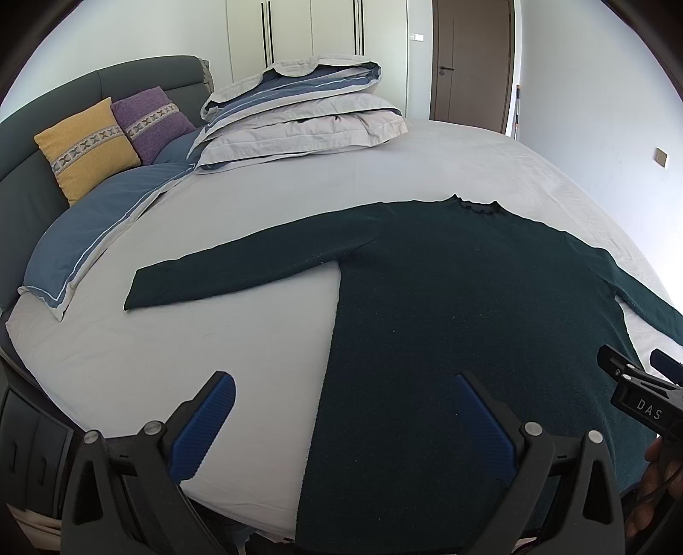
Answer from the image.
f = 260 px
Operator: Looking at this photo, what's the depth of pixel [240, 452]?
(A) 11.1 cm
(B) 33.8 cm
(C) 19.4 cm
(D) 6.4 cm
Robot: C
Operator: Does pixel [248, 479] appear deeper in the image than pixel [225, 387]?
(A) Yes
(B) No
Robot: A
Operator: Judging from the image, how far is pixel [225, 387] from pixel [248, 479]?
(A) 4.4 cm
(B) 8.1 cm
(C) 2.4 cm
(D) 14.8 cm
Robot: D
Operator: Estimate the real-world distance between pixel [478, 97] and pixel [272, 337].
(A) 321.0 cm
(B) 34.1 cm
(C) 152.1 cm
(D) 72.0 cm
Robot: A
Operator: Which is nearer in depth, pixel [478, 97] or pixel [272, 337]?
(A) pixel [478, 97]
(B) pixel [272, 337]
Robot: B
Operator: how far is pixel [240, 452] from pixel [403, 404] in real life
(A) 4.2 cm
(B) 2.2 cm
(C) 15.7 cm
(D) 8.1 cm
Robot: C
